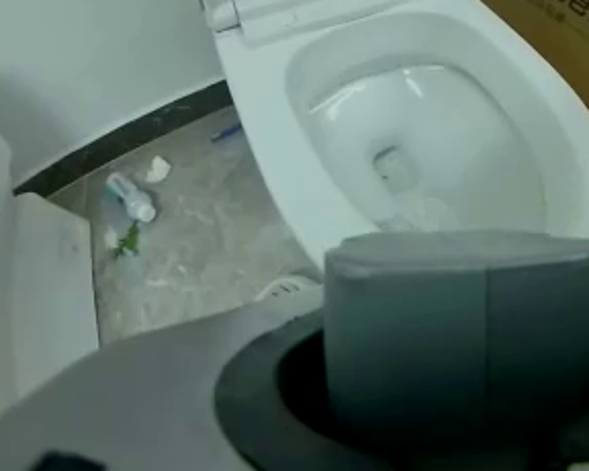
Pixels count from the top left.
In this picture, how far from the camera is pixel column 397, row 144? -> about 542 millimetres
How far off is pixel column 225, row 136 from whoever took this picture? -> about 890 millimetres
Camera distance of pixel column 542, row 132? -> about 246 millimetres
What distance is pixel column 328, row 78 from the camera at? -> about 417 millimetres
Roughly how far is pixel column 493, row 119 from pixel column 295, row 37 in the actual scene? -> about 300 millimetres
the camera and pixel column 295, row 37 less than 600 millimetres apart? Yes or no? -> yes
